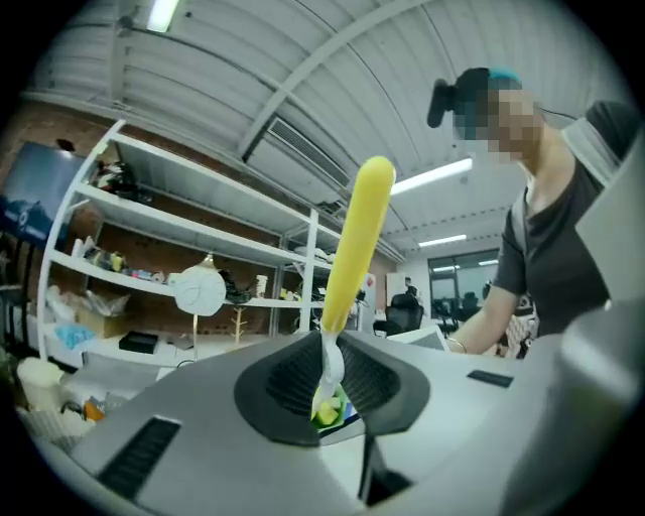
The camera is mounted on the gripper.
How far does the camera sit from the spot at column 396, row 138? 148.6cm.
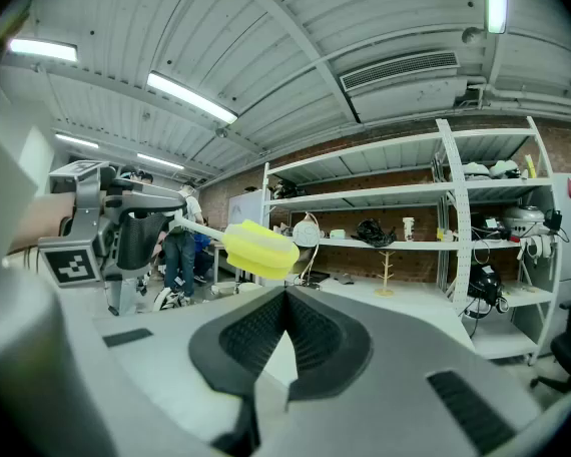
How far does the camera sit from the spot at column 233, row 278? 317.7cm.
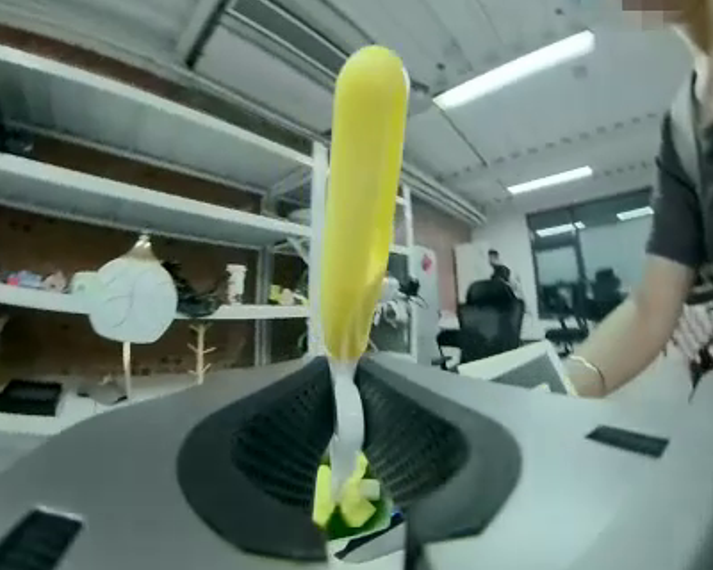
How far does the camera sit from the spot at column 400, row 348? 220.8cm.
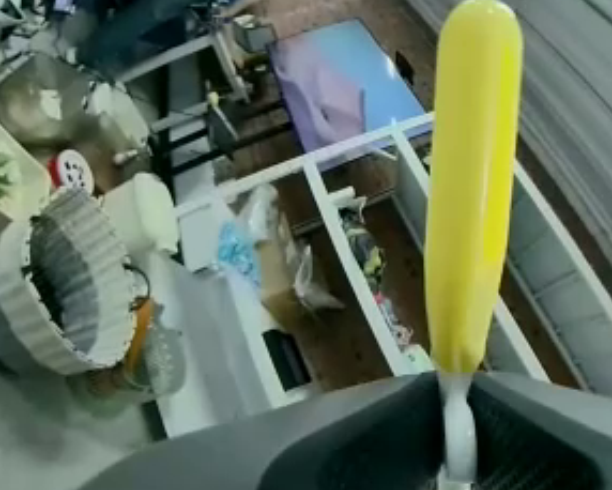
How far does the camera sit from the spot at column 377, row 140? 145.6cm.
